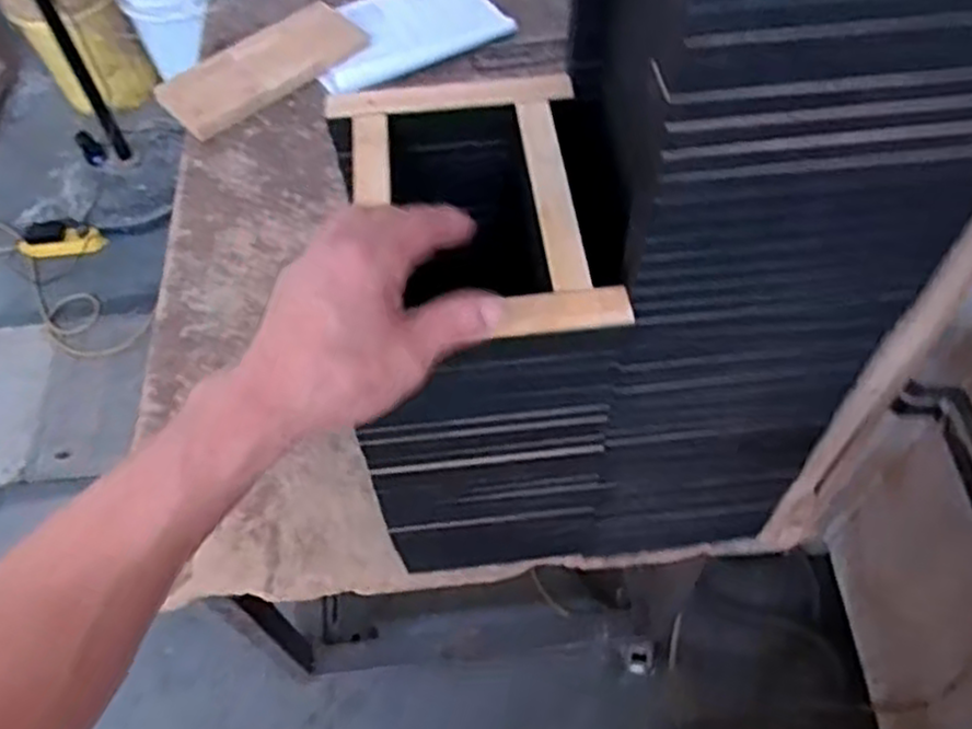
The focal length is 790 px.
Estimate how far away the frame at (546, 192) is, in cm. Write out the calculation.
Edge pixels: (442, 83), (512, 337)
True span ≈ 17.3 cm
Span in pixels = √((512 - 442)² + (337 - 83)²) = 263 px
Depth = focal length · true span / span in pixels = 790 · 17.3 / 263 = 52.0 cm
